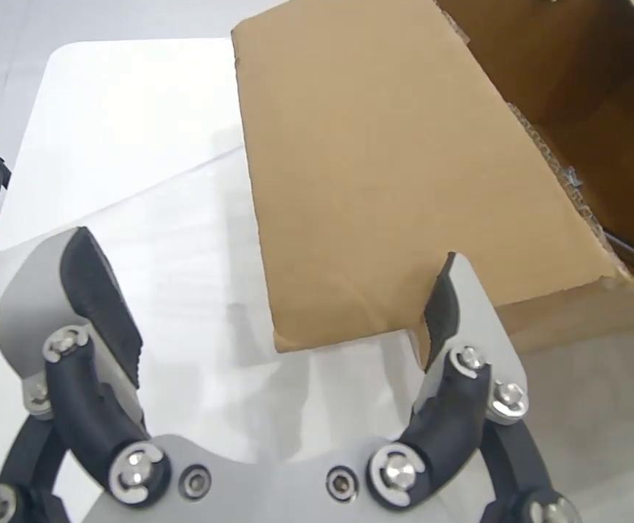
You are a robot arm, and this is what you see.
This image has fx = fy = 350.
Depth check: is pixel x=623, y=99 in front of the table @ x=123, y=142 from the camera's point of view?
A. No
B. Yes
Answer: A
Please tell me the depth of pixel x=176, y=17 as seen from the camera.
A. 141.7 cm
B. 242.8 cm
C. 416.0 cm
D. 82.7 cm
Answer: A
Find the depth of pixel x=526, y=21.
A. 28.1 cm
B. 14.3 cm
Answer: A
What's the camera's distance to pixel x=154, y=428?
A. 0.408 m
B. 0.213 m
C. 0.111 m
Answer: B
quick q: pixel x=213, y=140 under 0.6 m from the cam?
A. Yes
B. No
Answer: A
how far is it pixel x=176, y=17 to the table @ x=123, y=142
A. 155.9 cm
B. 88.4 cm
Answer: A
